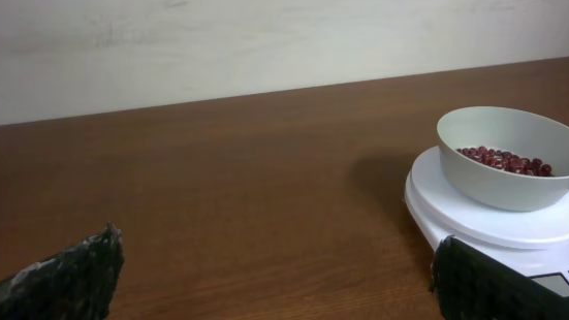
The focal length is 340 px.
Measured sideways from the fingers, the position of the bowl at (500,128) is 22.5 cm right.
The left/right gap between the gripper fingers and the scale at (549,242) measures 20.8 cm right.
The approach-axis offset between the TCP and the scale is 12.5 cm.
